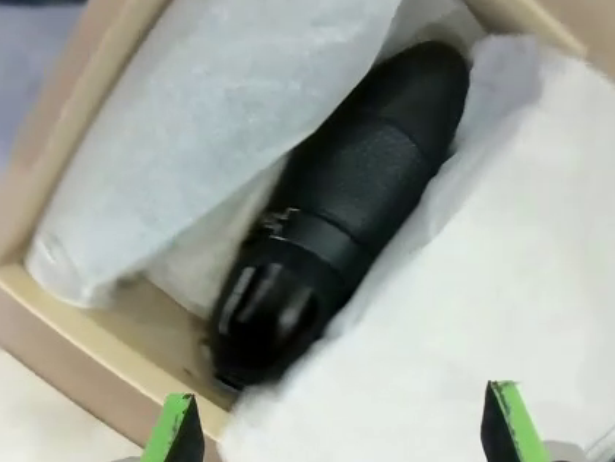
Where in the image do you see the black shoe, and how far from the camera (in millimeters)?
(333, 217), 276 millimeters

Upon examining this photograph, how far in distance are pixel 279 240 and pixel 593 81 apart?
0.586ft

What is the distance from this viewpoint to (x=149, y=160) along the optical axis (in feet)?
0.93

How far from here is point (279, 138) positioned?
0.910ft

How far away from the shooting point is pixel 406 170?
269 mm

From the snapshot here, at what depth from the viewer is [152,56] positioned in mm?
263

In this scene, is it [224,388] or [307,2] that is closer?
[307,2]

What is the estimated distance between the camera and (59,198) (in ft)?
1.00

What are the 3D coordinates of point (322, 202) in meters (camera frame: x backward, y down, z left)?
(-0.276, -0.015, -0.008)

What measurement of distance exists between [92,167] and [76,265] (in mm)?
64

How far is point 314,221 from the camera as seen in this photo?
0.910 ft

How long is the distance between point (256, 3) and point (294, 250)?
0.421 feet

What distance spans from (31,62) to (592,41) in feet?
4.76

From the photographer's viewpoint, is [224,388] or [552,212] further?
[224,388]

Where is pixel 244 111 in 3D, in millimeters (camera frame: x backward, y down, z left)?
(-272, -62, 33)

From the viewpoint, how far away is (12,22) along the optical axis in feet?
4.25

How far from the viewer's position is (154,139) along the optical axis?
279 millimetres
